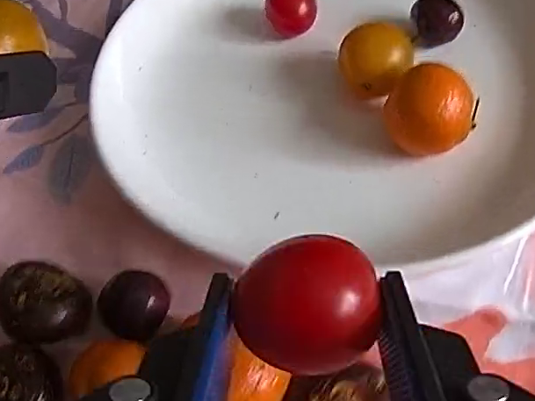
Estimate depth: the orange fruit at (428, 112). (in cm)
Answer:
Looks like 21.5 centimetres.
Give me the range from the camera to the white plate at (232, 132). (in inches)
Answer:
Somewhere near 10.2 inches.
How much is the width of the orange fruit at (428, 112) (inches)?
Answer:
Around 1.6 inches, I'd say.
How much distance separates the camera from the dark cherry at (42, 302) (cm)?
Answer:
Estimated at 18.5 centimetres.
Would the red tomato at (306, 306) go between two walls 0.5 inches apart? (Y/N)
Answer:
N
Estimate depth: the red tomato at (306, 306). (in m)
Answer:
Maybe 0.102 metres.
